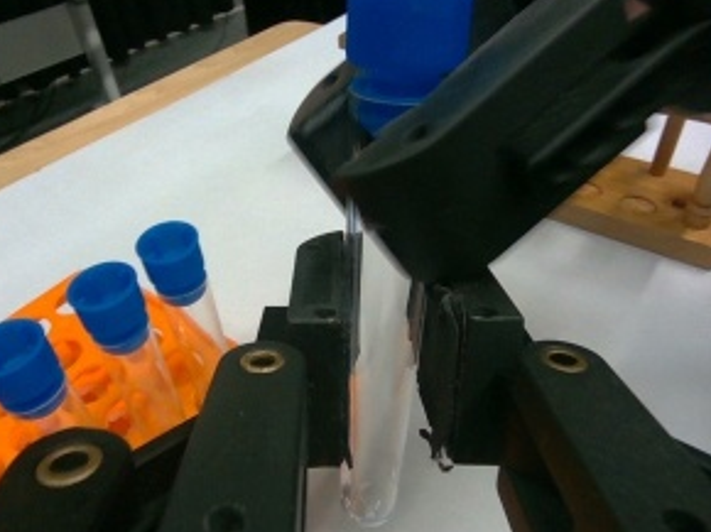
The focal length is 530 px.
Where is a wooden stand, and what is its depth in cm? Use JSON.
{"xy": [665, 209], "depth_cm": 29.7}
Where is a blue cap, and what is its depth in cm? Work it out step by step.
Position in the image: (104, 297)
Edges: (90, 267), (139, 346)
Apparent size = √((139 − 90)² + (346 − 267)²) = 93 px
Physical size ≈ 2.3 cm
Distance = focal length × physical size / apparent size = 530 × 2.3 / 93 = 13.1 cm
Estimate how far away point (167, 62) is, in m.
2.211
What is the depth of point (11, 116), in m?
1.925
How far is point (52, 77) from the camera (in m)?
2.043
